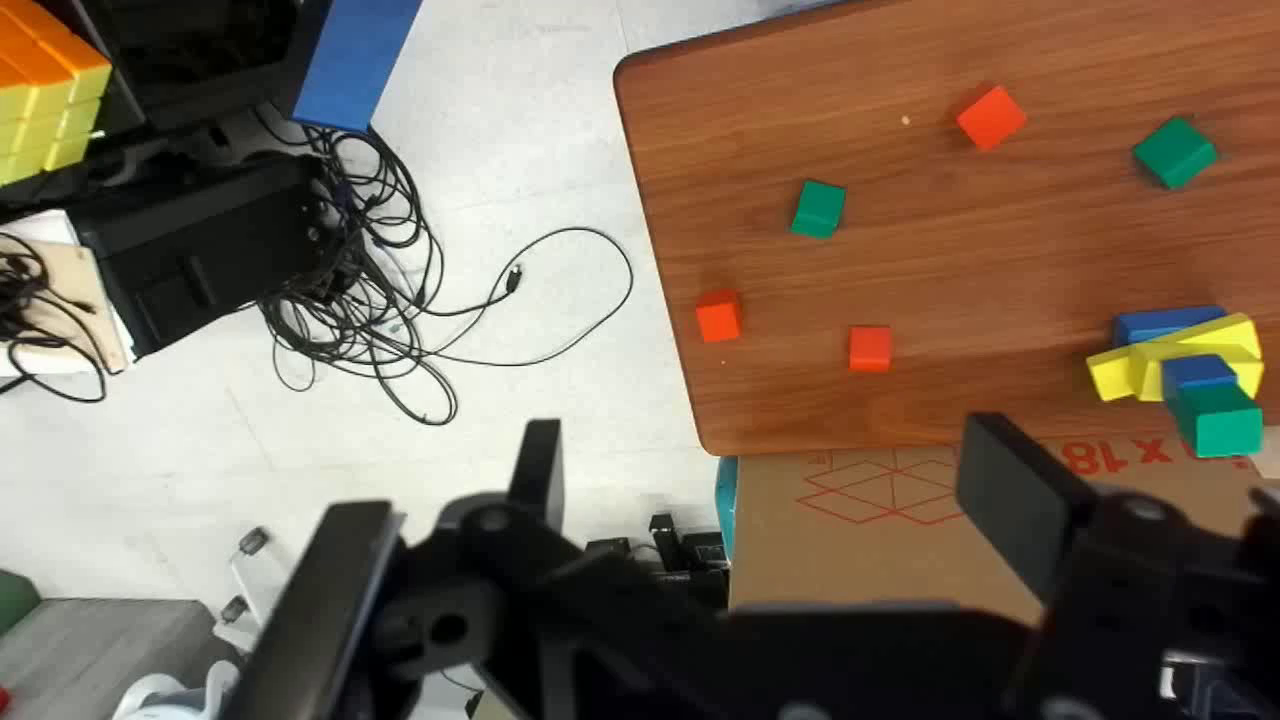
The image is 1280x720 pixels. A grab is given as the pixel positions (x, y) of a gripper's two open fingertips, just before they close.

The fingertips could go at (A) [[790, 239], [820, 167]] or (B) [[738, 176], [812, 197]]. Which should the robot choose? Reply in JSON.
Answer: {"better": "A", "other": "finger_hits_object"}

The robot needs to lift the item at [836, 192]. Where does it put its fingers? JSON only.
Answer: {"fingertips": [[784, 199], [853, 217]]}

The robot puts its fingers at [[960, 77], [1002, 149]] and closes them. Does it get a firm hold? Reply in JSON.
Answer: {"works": true}

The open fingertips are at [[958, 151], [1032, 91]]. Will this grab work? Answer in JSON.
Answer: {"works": true}

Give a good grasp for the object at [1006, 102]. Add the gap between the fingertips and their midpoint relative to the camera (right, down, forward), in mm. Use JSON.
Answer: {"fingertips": [[963, 83], [1007, 140]], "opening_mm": 47, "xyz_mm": [219, -158, 465]}

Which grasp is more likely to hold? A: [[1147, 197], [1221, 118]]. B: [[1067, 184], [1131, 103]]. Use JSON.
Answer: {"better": "A", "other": "misses"}

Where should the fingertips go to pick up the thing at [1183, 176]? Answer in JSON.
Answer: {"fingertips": [[1144, 186], [1214, 125]]}

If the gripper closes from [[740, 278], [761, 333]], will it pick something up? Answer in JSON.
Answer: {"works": false, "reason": "slips"}

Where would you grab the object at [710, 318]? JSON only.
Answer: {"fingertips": [[690, 317], [754, 306]]}

